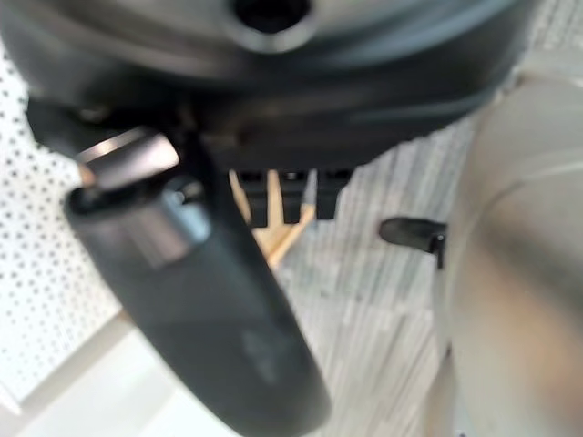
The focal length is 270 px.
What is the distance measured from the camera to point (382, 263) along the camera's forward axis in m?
0.762

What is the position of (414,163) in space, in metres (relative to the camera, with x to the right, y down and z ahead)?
(0.276, -0.143, 0.612)

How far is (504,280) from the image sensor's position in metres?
0.137

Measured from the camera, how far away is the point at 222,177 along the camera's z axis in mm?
76

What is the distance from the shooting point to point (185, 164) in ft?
0.211

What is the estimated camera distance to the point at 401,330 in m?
0.843

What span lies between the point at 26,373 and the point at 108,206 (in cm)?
33.1

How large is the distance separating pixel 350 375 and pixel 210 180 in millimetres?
1142

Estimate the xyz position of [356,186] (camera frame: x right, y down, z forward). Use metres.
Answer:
(0.166, -0.104, 0.685)

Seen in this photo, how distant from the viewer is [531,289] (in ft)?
0.404

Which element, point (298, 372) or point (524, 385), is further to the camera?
point (524, 385)

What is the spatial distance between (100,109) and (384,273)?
0.790m

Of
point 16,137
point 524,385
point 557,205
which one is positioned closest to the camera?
point 524,385

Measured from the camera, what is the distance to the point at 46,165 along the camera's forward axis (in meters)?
0.254

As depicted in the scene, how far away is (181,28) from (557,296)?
0.159 m

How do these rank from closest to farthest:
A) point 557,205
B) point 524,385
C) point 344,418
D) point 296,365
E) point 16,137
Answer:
1. point 296,365
2. point 524,385
3. point 557,205
4. point 16,137
5. point 344,418

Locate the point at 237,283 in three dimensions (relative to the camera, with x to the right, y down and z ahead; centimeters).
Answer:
(-1.4, 1.5, 7.3)

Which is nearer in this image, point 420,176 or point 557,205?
point 557,205

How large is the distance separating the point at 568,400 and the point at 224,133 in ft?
0.468

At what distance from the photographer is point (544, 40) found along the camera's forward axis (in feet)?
1.492

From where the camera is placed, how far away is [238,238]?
74 millimetres

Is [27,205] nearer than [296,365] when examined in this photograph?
No

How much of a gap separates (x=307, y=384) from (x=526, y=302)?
10.6cm
